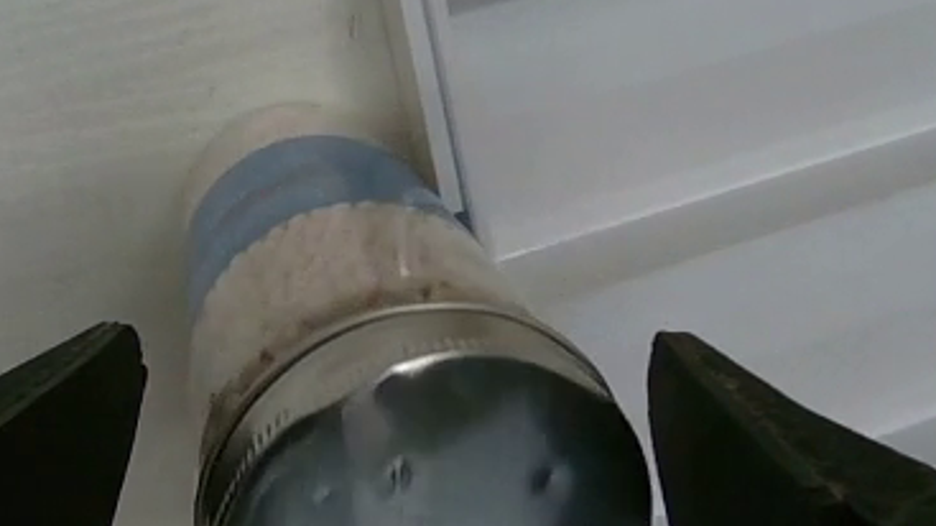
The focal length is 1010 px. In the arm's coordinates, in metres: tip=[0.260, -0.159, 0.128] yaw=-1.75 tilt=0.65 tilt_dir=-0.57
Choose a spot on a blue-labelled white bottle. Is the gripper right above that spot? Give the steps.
Blue-labelled white bottle: pixel (297, 243)
Going straight down, the gripper lands at: (388, 352)
Error right in the image ≈ -0.011 m
Error up in the image ≈ 0.013 m
Image right, in the arm's axes = (cos(yaw), sin(yaw)) = (cos(-1.75), sin(-1.75)) = (-0.178, -0.984)
Image up, in the arm's axes = (-sin(yaw), cos(yaw)) = (0.984, -0.178)
Move = error right * image right + error up * image up = -0.011 * (-0.178, -0.984) + 0.013 * (0.984, -0.178) = (0.015, 0.009) m
Target = tip + move = (0.260, -0.159) + (0.015, 0.009) = (0.275, -0.150) m
Distance to move = sqrt(0.015^2 + 0.009^2) = 0.017 m
Lined up (within 0.02 m)? 0.017 < 0.02, so yes
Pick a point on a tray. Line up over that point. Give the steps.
Tray: pixel (827, 167)
Going straight down, the gripper lands at: (388, 352)
Error right in the image ≈ 0.156 m
Error up in the image ≈ -0.004 m
Image right, in the arm's axes = (cos(yaw), sin(yaw)) = (cos(-1.75), sin(-1.75)) = (-0.178, -0.984)
Image up, in the arm's axes = (-sin(yaw), cos(yaw)) = (0.984, -0.178)
Move = error right * image right + error up * image up = 0.156 * (-0.178, -0.984) + (-0.004) * (0.984, -0.178) = (-0.032, -0.153) m
Target = tip + move = (0.260, -0.159) + (-0.032, -0.153) = (0.228, -0.312) m
Distance to move = sqrt((-0.032)^2 + (-0.153)^2) = 0.156 m
Already lined up (within 0.02 m)? 0.156 >= 0.02, so no
